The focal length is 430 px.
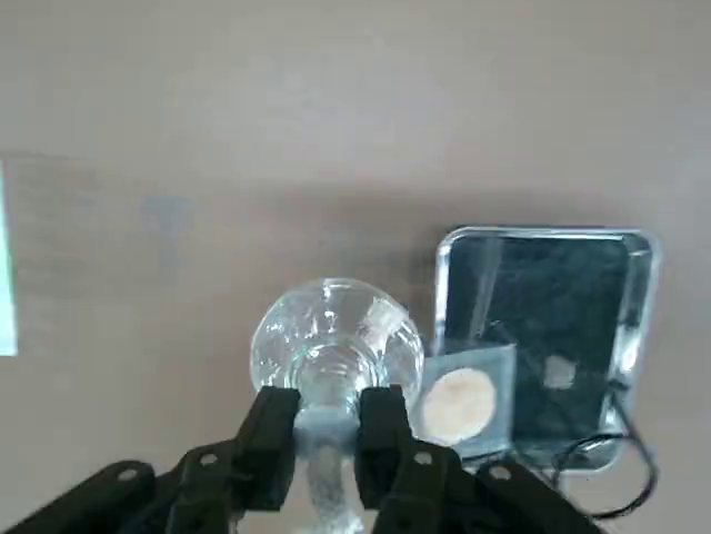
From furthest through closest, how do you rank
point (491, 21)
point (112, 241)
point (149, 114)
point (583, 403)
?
point (583, 403)
point (112, 241)
point (149, 114)
point (491, 21)

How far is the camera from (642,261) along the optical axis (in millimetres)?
410

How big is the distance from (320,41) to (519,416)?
1.396 ft

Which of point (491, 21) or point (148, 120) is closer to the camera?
point (491, 21)

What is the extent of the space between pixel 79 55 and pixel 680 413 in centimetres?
70.0

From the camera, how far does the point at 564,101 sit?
0.386m

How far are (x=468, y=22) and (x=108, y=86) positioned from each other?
331mm

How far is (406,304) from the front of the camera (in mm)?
437

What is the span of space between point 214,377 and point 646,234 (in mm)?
453

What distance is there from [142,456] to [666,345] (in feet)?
1.924

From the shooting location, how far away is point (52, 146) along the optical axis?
16.06 inches

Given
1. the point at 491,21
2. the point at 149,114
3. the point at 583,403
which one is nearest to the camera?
the point at 491,21

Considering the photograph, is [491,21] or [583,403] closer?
[491,21]

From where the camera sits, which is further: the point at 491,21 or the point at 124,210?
the point at 124,210

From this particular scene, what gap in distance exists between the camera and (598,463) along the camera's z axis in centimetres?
46.4

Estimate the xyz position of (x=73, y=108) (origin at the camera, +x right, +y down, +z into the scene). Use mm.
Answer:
(-267, -153, 399)

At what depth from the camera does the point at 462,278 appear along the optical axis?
42.9 centimetres

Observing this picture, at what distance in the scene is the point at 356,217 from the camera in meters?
0.417

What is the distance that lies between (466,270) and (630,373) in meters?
0.205

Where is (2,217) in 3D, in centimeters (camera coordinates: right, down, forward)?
(-35.5, -5.4, 42.5)

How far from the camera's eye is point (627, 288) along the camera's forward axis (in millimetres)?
425

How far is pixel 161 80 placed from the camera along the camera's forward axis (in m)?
0.391

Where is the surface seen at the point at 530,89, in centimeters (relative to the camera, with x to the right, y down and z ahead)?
(15.4, -16.4, 38.4)
